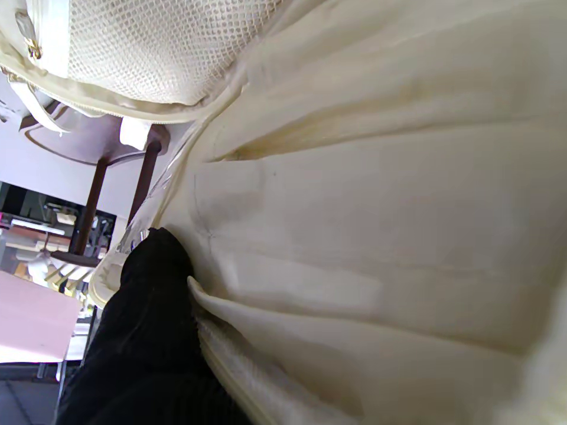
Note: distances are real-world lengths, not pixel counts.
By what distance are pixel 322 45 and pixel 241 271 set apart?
0.070 m

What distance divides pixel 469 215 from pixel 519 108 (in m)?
0.022

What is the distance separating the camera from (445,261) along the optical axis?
0.065 meters

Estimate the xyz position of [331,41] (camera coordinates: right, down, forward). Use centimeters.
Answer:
(1.3, -4.9, 9.8)

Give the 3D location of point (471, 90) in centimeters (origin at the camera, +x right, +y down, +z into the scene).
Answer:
(3.7, -2.4, 7.1)

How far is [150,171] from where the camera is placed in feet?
1.242

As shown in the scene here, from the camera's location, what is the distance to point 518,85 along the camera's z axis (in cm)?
6.8

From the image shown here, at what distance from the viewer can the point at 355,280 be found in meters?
0.072

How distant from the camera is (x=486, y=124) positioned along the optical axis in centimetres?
6.9

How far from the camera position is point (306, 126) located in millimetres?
91

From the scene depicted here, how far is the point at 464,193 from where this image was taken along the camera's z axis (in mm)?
66

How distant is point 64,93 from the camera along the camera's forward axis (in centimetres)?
19.1

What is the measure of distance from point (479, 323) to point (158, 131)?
14.34 inches

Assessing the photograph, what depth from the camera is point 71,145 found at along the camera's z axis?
43.5 centimetres

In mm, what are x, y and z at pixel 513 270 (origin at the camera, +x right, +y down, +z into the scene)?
(39, 10, 60)
